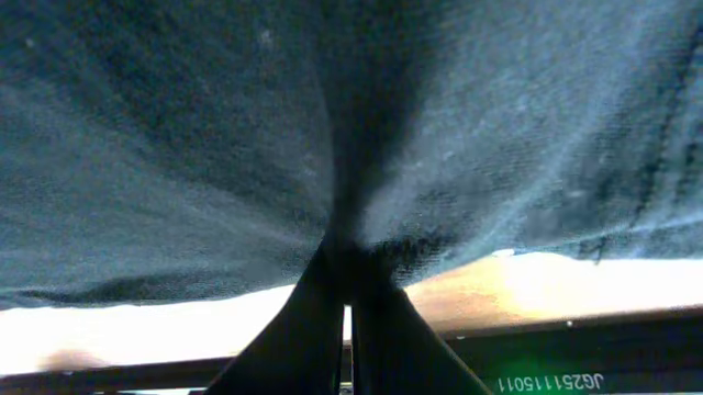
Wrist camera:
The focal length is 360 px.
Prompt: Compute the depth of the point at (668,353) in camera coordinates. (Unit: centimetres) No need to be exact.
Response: Roughly 14 cm.

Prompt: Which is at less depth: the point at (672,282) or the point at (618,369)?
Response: The point at (672,282).

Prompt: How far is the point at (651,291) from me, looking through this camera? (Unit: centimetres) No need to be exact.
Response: Roughly 11 cm.

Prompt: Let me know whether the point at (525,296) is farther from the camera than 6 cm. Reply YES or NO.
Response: YES.

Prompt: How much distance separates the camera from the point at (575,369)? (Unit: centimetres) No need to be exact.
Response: Roughly 14 cm.

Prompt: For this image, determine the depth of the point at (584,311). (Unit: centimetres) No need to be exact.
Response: Roughly 13 cm.

